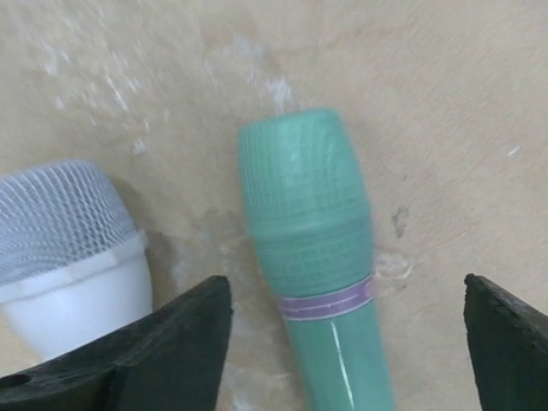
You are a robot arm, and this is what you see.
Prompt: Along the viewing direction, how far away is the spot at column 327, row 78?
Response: The depth is 20.7 cm.

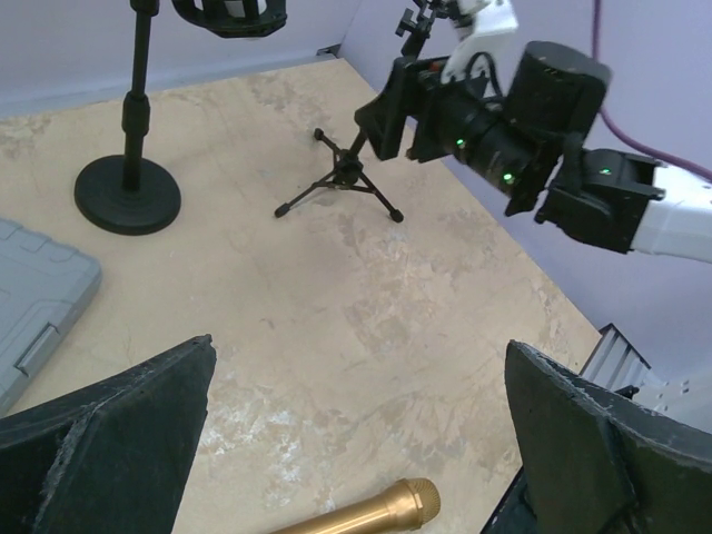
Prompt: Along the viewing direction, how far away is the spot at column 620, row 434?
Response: The depth is 7.8 cm.

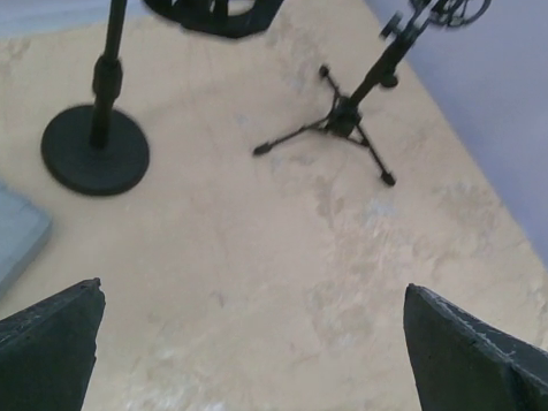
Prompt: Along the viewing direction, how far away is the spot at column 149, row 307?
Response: The depth is 48.7 cm.

